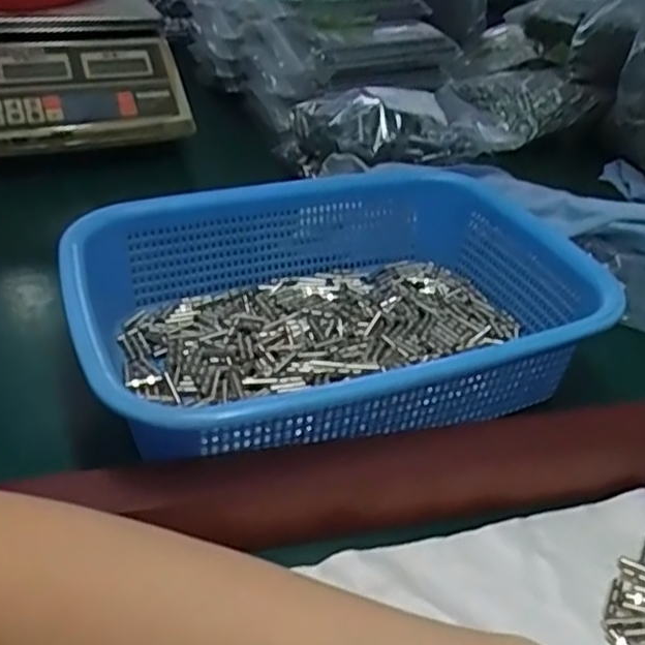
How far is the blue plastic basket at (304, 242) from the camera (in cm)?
41.8
